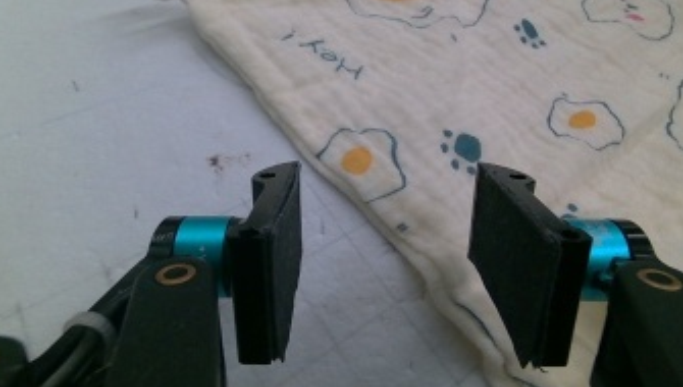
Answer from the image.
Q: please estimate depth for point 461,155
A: roughly 15.2 cm
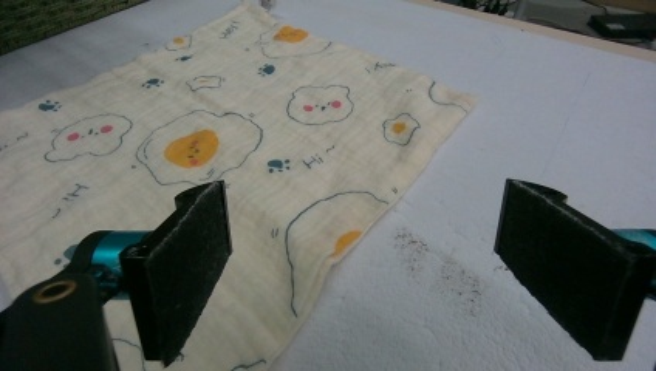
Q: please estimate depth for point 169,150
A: roughly 23.1 cm
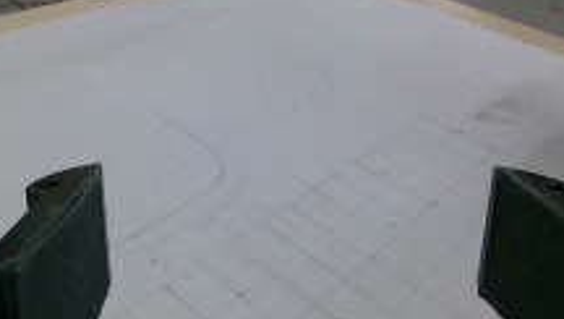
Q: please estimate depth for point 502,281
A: roughly 10.0 cm
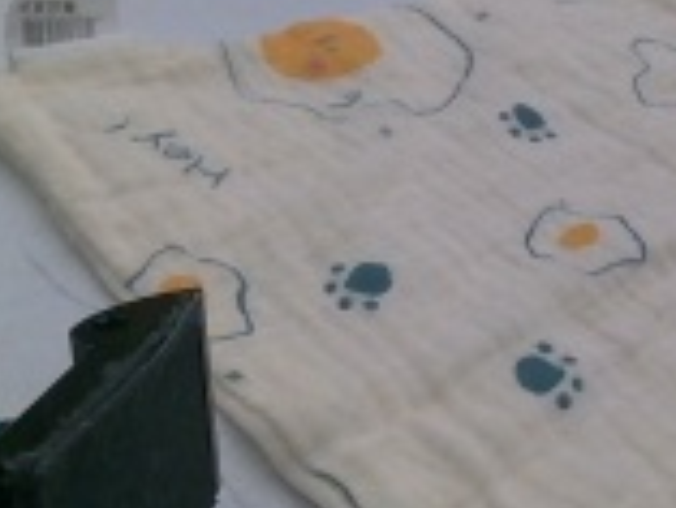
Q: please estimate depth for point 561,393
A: roughly 18.6 cm
